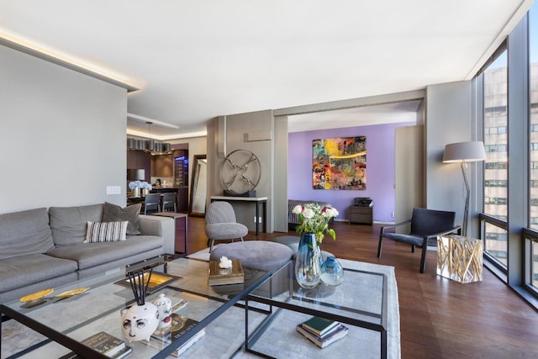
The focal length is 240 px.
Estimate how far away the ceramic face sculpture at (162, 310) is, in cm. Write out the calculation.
Opposite edges: (160, 294), (168, 327)
True size ≈ 19.3 cm
Apparent size = √((168 − 160)² + (327 − 294)²) = 34 px
Distance from the camera = focal length × true size / apparent size = 240 × 19.3 / 34 = 136.2 cm
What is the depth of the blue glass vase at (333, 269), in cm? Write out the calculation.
Opposite edges: (331, 255), (331, 286)
True size ≈ 24.4 cm
Apparent size = 286 − 255 = 31 px
Distance from the camera = focal length × true size / apparent size = 240 × 24.4 / 31 = 188.9 cm
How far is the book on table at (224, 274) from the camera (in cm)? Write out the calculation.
Opposite edges: (208, 273), (244, 273)
True size ≈ 26.9 cm
Apparent size = 244 − 208 = 36 px
Distance from the camera = focal length × true size / apparent size = 240 × 26.9 / 36 = 179.3 cm
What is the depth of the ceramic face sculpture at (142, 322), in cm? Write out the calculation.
Opposite edges: (135, 303), (135, 341)
True size ≈ 18.7 cm
Apparent size = 341 − 303 = 38 px
Distance from the camera = focal length × true size / apparent size = 240 × 18.7 / 38 = 118.1 cm
